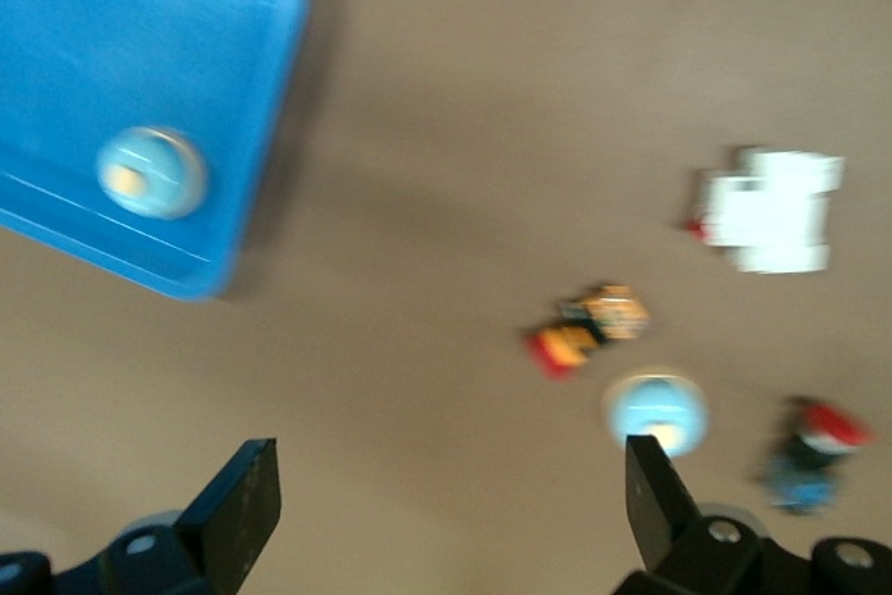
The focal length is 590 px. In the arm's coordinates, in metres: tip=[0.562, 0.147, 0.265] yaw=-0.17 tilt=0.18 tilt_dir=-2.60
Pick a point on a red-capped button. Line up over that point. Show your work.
Red-capped button: at (815, 451)
Spot straight below the gripper: (521, 230)
Error right in the picture: about 0.207 m
Error up in the picture: about -0.146 m
Picture right, in the arm's axes = (cos(yaw), sin(yaw)) = (cos(-0.17), sin(-0.17)) = (0.986, -0.169)
Picture up, in the arm's axes = (-sin(yaw), cos(yaw)) = (0.169, 0.986)
Move = error right * picture right + error up * picture up = 0.207 * (0.986, -0.169) + (-0.146) * (0.169, 0.986) = (0.179, -0.179) m
Goal = tip + move = (0.562, 0.147) + (0.179, -0.179) = (0.741, -0.032) m
Distance to move = sqrt(0.179^2 + (-0.179)^2) = 0.253 m
Already lined up (within 0.02 m)? 0.253 >= 0.02, so no
